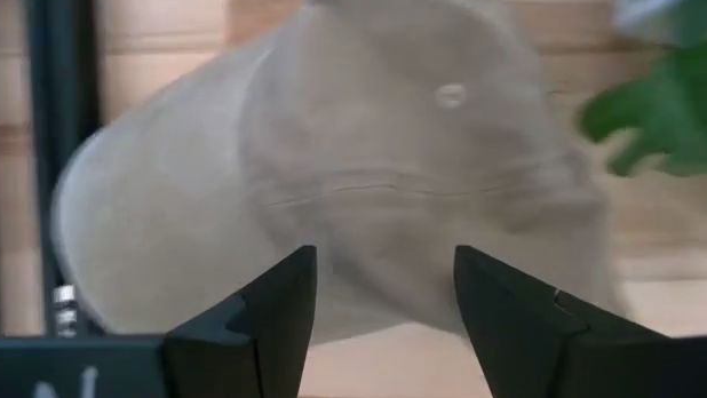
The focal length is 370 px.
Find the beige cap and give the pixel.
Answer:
(364, 174)

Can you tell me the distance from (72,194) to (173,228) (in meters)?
0.04

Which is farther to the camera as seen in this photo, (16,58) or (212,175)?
(16,58)

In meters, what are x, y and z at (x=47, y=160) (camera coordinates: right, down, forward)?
(-0.140, -0.017, 0.168)

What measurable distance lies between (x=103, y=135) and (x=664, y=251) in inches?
10.55

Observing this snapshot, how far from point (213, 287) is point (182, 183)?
1.66 inches

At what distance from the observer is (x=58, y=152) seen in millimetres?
167

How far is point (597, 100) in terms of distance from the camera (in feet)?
0.59

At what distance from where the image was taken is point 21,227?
0.18 meters

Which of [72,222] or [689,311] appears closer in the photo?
[72,222]

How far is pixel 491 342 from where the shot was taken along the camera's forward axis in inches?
3.28

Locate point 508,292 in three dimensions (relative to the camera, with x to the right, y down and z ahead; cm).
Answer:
(3.1, 1.9, 7.5)

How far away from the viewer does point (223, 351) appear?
4.9 cm

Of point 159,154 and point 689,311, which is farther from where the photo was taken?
point 689,311

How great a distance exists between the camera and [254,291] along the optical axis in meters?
0.08

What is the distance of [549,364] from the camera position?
63 mm

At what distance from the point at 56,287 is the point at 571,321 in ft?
0.68

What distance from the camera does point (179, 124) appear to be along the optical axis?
145mm
